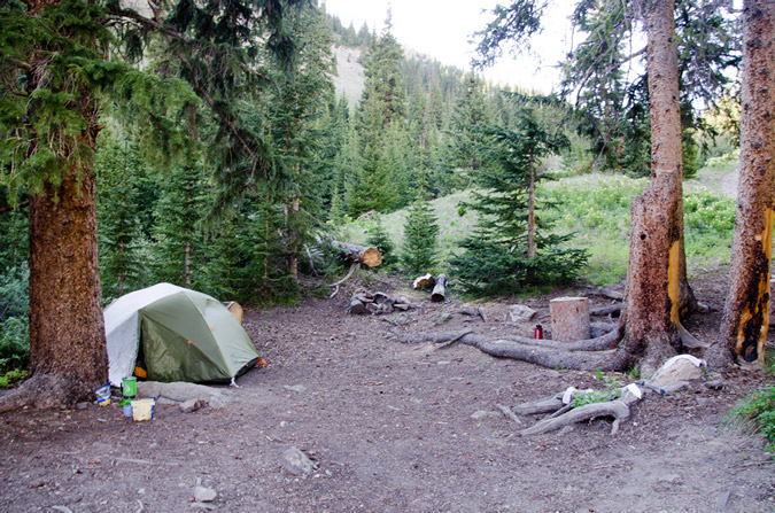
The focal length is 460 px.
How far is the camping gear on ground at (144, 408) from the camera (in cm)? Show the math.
Opposite edges: (130, 403), (155, 403)
Physical size ≈ 29.3 cm
Apparent size = 155 - 130 = 25 px
Depth = focal length * physical size / apparent size = 460 * 29.3 / 25 = 539.1 cm
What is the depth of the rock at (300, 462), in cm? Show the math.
Opposite edges: (281, 462), (314, 463)
Physical size ≈ 32.1 cm
Apparent size = sqrt((314 - 281)^2 + (463 - 462)^2) = 33 px
Depth = focal length * physical size / apparent size = 460 * 32.1 / 33 = 447.5 cm
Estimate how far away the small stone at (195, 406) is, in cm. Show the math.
Opposite edges: (179, 408), (207, 402)
Physical size ≈ 36.2 cm
Apparent size = sqrt((207 - 179)^2 + (408 - 402)^2) = 29 px
Depth = focal length * physical size / apparent size = 460 * 36.2 / 29 = 574.2 cm
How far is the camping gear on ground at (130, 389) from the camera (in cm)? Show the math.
Opposite edges: (129, 376), (129, 399)
Physical size ≈ 29.5 cm
Apparent size = 399 - 376 = 23 px
Depth = focal length * physical size / apparent size = 460 * 29.5 / 23 = 590.0 cm
